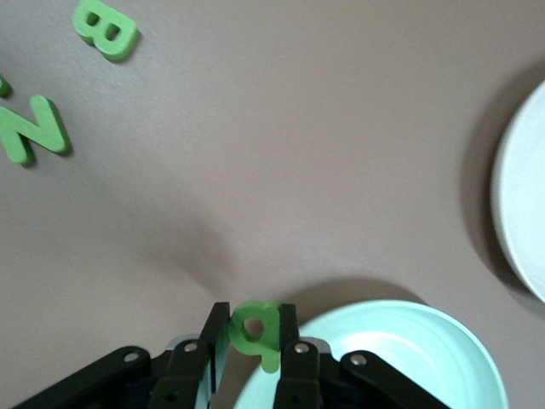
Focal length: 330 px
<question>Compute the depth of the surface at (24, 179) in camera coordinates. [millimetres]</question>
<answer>~186 mm</answer>
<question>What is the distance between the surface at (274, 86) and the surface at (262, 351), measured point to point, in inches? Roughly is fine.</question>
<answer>~6 in</answer>
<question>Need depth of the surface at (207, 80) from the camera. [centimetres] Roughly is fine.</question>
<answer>~20 cm</answer>
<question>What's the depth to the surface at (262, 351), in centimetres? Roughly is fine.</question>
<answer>~15 cm</answer>
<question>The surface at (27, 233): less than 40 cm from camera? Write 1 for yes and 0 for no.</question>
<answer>1</answer>
